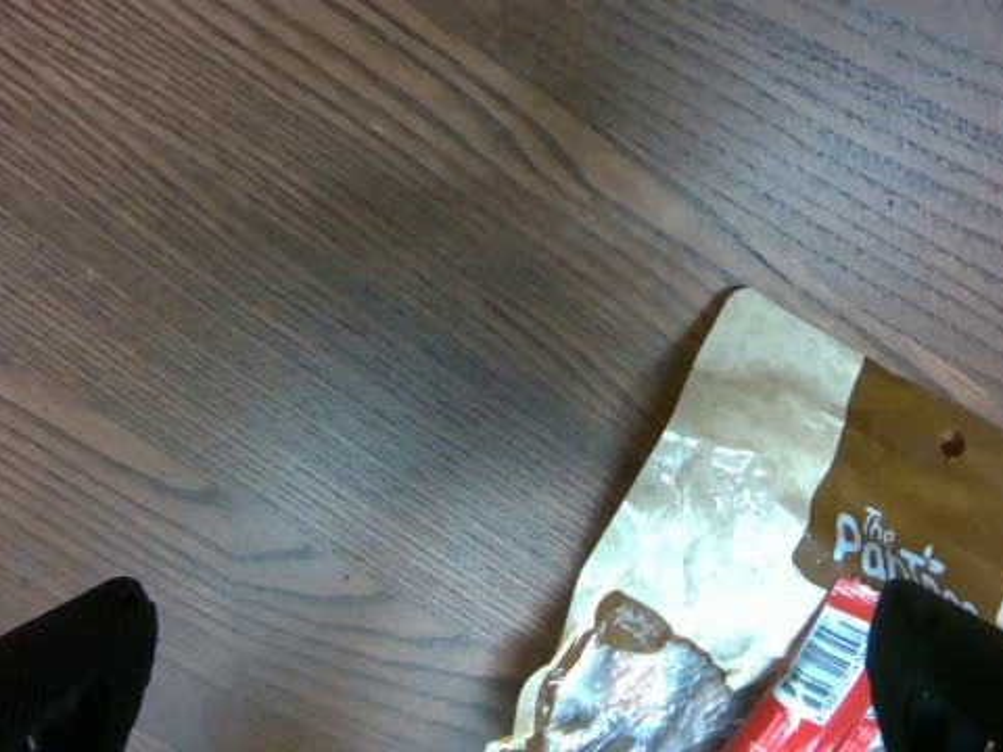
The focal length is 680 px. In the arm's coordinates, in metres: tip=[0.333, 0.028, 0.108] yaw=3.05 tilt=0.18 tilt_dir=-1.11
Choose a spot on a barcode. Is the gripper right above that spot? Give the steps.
Barcode: at (807, 700)
Where the gripper would land: (536, 378)
Offset right in the picture: about 0.079 m
Offset up in the picture: about -0.078 m
Picture right, in the arm's axes = (cos(yaw), sin(yaw)) = (cos(3.05), sin(3.05)) = (-0.996, 0.091)
Picture up, in the arm's axes = (-sin(yaw), cos(yaw)) = (-0.091, -0.996)
Move = offset right * picture right + offset up * picture up = 0.079 * (-0.996, 0.091) + (-0.078) * (-0.091, -0.996) = (-0.072, 0.085) m
Target = tip + move = (0.333, 0.028) + (-0.072, 0.085) = (0.261, 0.113) m
Length of the move = sqrt((-0.072)^2 + 0.085^2) = 0.111 m
Lined up (within 0.02 m)? 0.111 >= 0.02, so no
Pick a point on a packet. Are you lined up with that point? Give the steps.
Packet: at (822, 473)
Where the gripper would land: (536, 378)
Offset right in the picture: about 0.080 m
Offset up in the picture: about -0.018 m
Picture right, in the arm's axes = (cos(yaw), sin(yaw)) = (cos(3.05), sin(3.05)) = (-0.996, 0.091)
Picture up, in the arm's axes = (-sin(yaw), cos(yaw)) = (-0.091, -0.996)
Move = offset right * picture right + offset up * picture up = 0.080 * (-0.996, 0.091) + (-0.018) * (-0.091, -0.996) = (-0.078, 0.025) m
Target = tip + move = (0.333, 0.028) + (-0.078, 0.025) = (0.255, 0.053) m
Length of the move = sqrt((-0.078)^2 + 0.025^2) = 0.082 m
Lined up (within 0.02 m)? 0.082 >= 0.02, so no
